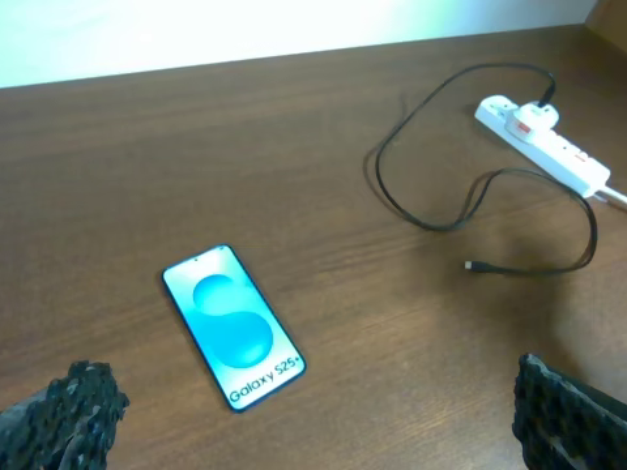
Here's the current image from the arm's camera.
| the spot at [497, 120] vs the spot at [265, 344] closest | The spot at [265, 344]. |
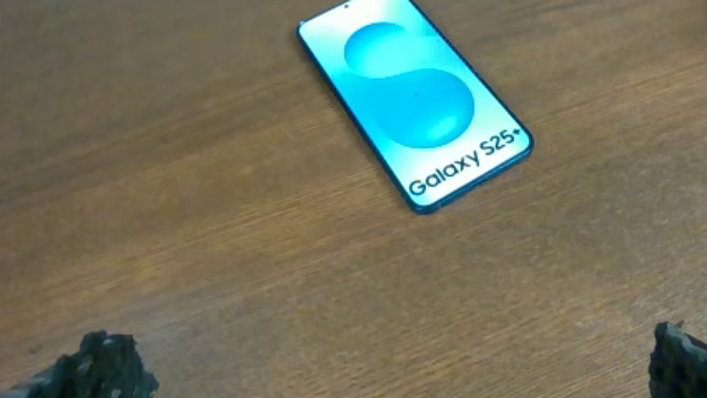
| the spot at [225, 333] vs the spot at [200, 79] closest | The spot at [225, 333]. |
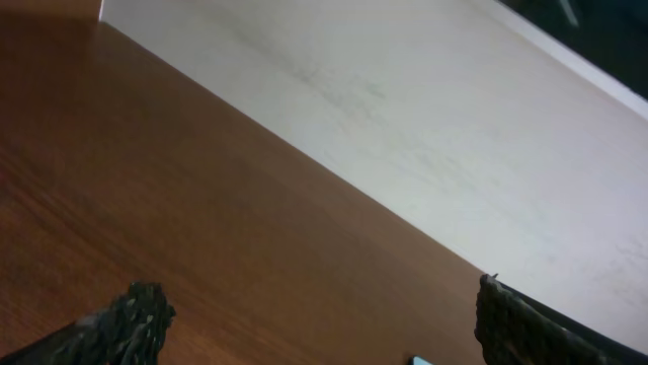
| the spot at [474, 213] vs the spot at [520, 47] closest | The spot at [520, 47]. |
